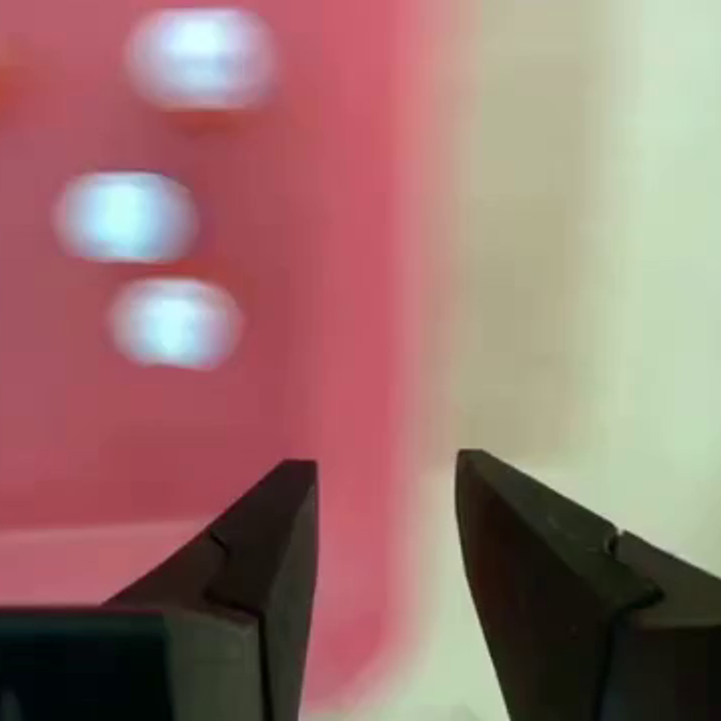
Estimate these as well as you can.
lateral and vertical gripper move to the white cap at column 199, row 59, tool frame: 3.4 cm left; 6.6 cm up.
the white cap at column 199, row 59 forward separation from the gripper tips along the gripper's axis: 4.0 cm.
